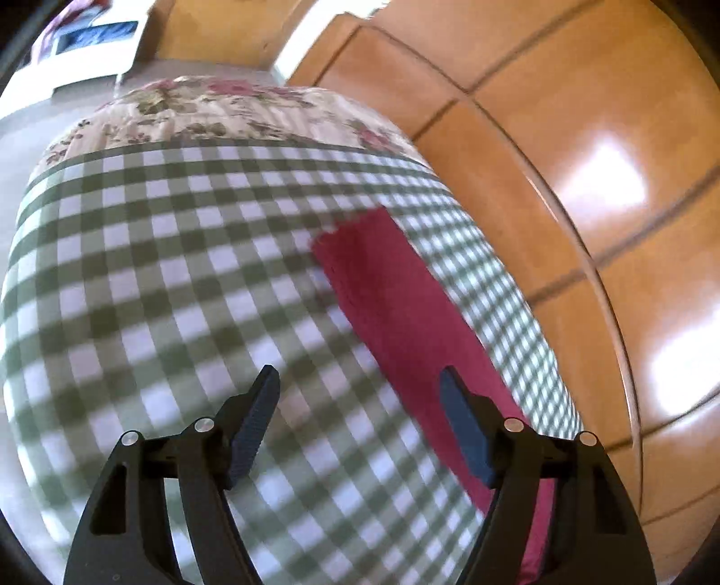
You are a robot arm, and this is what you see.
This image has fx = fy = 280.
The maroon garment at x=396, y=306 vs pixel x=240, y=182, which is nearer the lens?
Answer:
Out of the maroon garment at x=396, y=306 and pixel x=240, y=182, closest to the camera is pixel x=240, y=182.
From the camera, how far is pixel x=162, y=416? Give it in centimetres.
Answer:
Pixel x=162, y=416 has a depth from the camera of 9.4 centimetres.
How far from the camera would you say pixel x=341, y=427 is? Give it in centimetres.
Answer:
The z-distance from the camera to pixel x=341, y=427 is 14.7 centimetres.
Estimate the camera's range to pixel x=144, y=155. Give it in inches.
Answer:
The distance between the lens and pixel x=144, y=155 is 5.3 inches.
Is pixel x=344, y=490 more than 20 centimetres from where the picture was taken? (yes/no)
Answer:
No
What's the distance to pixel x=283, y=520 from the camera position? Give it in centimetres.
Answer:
Pixel x=283, y=520 appears at a camera distance of 10.3 centimetres.
